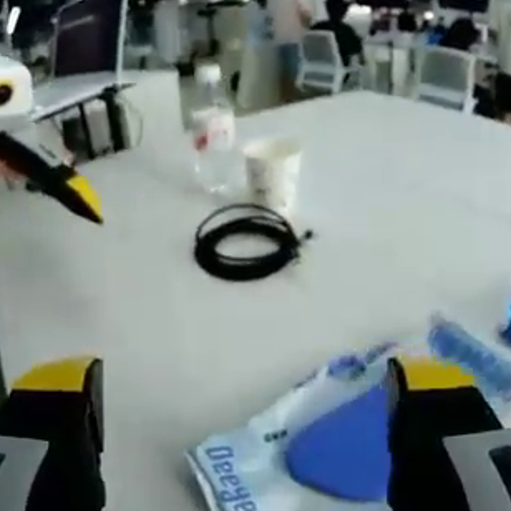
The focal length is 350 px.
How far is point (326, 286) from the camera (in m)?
0.31
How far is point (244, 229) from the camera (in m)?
0.40
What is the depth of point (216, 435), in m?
0.18
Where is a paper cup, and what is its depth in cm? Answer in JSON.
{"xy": [272, 173], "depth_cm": 39.9}
